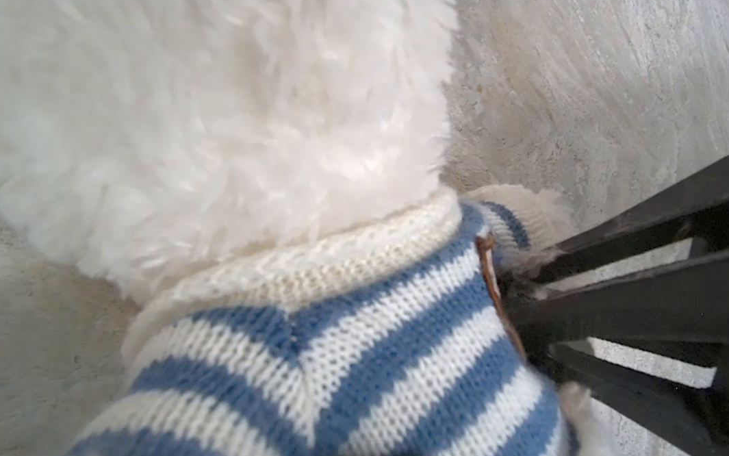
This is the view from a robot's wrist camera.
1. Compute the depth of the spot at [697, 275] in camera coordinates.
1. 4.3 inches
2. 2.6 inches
1
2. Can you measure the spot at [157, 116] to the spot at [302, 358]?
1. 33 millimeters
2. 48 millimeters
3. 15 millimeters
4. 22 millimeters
2
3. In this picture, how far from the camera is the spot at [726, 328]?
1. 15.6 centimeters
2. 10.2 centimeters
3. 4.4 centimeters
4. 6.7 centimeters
2
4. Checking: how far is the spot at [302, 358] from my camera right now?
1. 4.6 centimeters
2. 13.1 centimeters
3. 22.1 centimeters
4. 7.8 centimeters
4
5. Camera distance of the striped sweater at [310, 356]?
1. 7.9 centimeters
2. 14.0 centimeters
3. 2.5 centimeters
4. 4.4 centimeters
1
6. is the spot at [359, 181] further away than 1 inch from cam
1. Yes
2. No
1
